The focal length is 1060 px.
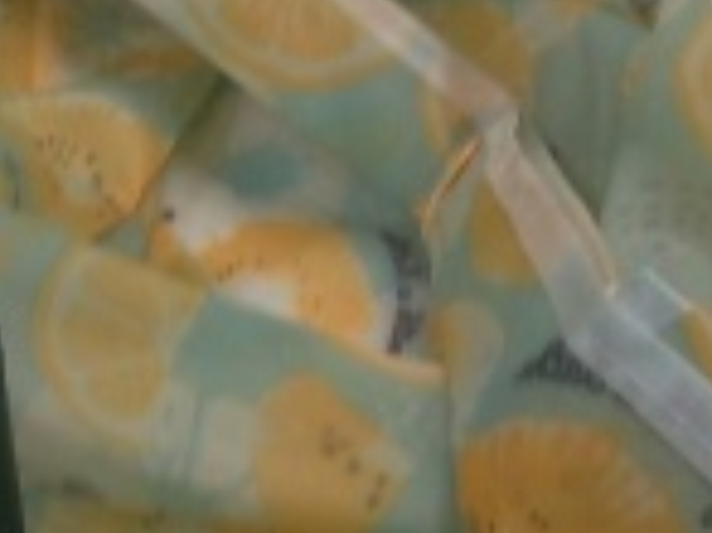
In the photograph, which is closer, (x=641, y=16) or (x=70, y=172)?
(x=641, y=16)

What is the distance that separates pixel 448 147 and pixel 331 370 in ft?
0.163

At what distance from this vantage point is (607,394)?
0.141 meters

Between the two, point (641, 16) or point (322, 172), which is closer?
point (641, 16)

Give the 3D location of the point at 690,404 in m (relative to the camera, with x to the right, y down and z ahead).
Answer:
(0.044, 0.018, 0.134)

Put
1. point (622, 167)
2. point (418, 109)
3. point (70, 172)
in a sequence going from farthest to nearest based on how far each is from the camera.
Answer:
point (70, 172), point (418, 109), point (622, 167)

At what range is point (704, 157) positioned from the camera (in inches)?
6.50

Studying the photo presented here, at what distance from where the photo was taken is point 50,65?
0.804ft

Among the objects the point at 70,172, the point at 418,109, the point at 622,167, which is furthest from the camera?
the point at 70,172

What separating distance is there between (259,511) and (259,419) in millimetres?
15

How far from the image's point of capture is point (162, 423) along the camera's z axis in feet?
0.568

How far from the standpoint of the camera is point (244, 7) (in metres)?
0.203

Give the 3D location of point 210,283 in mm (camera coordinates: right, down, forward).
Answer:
(-29, 4, 220)

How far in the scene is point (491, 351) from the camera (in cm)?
16.0

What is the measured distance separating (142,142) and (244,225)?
2.8cm

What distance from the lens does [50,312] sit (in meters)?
0.182

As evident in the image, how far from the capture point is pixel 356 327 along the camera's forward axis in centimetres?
21.2

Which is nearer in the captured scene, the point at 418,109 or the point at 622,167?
the point at 622,167

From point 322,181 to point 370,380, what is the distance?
0.066 metres

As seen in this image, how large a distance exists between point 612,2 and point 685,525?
0.317ft

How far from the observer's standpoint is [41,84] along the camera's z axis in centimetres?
24.3

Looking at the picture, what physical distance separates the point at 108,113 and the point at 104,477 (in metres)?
0.089

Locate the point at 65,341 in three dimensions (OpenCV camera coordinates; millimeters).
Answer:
(-48, 13, 180)
